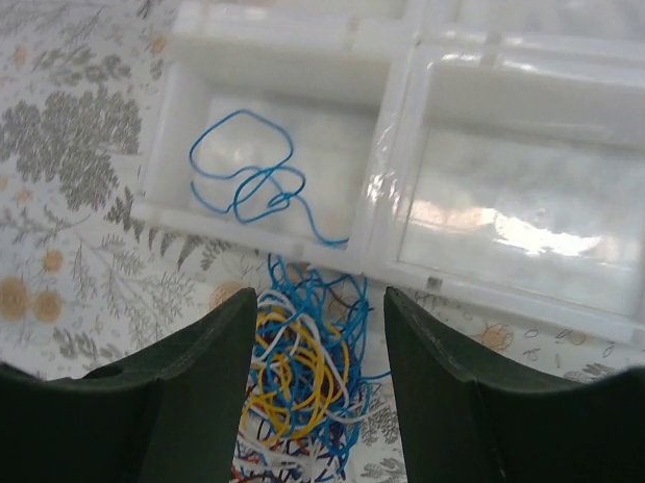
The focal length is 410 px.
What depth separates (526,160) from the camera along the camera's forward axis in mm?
261

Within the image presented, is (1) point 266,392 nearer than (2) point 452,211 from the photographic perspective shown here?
Yes

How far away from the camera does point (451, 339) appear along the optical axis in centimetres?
9.5

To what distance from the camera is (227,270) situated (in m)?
0.31

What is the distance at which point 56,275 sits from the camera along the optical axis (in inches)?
13.70

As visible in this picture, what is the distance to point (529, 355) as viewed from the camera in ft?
0.84

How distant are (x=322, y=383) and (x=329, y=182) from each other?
13.8cm

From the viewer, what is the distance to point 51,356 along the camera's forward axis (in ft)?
1.13

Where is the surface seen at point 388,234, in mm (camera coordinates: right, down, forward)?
(32, -3, 202)

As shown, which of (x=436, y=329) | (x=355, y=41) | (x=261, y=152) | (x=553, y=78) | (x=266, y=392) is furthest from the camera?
(x=261, y=152)

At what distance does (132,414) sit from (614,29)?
1.061 feet

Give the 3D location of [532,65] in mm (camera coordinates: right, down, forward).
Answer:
(98, -82, 189)

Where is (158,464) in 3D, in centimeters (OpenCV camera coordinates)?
(-2.7, 3.6, 6.6)

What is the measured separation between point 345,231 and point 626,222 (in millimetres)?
174

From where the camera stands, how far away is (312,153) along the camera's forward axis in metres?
0.30

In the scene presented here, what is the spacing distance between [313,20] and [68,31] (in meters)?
0.27

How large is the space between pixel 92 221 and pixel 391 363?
12.00 inches

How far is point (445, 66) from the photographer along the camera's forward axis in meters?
0.20

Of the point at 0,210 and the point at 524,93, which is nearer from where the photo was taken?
the point at 524,93

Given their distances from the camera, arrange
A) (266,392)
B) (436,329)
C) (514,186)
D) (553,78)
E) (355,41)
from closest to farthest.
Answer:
(436,329)
(553,78)
(355,41)
(266,392)
(514,186)

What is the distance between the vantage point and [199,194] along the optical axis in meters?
0.32

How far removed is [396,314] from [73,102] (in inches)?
14.18

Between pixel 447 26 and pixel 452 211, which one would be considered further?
pixel 452 211
